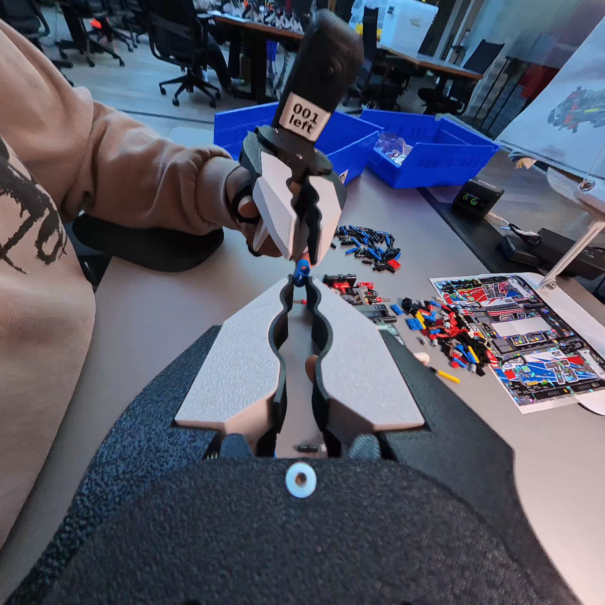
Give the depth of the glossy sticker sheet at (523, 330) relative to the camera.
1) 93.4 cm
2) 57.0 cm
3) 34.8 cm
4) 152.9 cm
3
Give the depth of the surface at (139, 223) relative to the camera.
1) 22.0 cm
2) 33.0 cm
2
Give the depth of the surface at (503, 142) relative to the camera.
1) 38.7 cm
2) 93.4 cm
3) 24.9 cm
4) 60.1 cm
1
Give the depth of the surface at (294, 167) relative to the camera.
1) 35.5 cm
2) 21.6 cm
2
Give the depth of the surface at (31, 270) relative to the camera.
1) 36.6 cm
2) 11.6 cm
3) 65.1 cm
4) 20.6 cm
4
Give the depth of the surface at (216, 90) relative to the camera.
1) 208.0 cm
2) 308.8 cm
2
